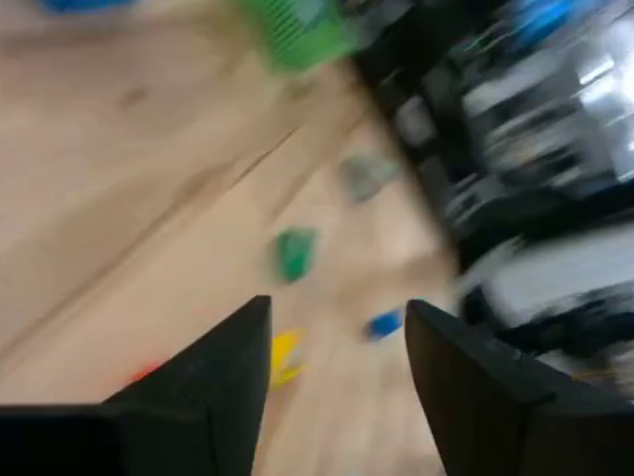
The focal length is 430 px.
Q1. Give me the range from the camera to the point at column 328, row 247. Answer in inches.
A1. From the viewpoint of this photo, the point at column 328, row 247 is 12.0 inches away.

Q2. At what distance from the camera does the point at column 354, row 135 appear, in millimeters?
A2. The point at column 354, row 135 appears at a camera distance of 393 millimeters.

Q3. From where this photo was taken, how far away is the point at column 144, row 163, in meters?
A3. Measured from the camera, the point at column 144, row 163 is 0.207 meters away.

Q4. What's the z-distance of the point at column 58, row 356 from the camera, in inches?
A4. From the viewpoint of this photo, the point at column 58, row 356 is 6.0 inches away.

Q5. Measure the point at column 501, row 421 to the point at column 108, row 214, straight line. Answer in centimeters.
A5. The segment joining the point at column 501, row 421 and the point at column 108, row 214 has a length of 17.3 centimeters.

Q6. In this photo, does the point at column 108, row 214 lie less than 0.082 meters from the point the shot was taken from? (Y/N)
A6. N.

